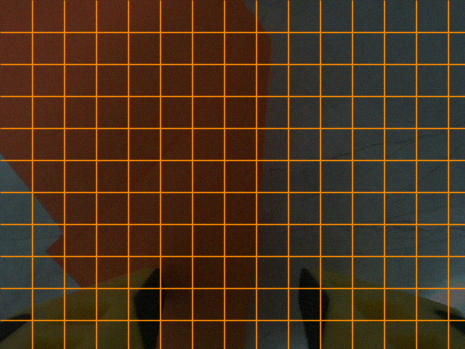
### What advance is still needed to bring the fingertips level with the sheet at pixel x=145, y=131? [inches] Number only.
1.9

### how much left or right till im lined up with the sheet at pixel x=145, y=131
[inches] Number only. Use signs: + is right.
-1.4

